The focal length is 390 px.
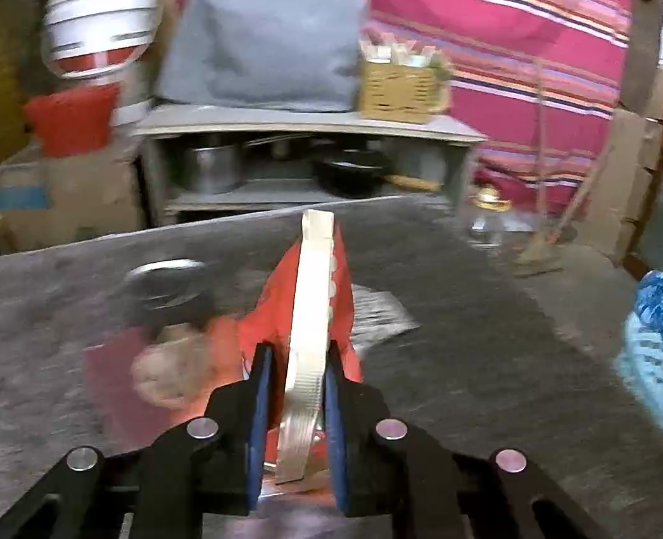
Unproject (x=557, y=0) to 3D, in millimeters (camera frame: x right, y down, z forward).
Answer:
(867, -967, 1007)

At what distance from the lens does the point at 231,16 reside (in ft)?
2.298

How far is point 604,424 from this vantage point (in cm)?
25.6

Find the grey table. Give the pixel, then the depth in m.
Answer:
(11, 363), 0.254 m

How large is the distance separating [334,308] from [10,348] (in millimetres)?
331

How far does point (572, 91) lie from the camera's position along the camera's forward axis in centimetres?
122.9

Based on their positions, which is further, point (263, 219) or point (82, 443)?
point (263, 219)

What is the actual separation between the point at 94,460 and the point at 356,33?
895 mm

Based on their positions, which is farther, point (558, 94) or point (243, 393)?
point (558, 94)

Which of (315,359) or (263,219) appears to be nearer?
(315,359)

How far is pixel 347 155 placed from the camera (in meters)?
0.902

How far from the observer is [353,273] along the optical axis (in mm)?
417

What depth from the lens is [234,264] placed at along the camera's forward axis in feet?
1.350

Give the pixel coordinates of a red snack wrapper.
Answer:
(340, 293)

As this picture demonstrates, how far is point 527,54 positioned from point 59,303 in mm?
1517

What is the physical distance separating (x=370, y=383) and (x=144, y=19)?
966 mm

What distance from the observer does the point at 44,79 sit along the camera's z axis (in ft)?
2.371

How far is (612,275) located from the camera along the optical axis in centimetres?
145.0

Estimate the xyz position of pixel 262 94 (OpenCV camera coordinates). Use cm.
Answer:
(-15.1, -39.8, 81.7)
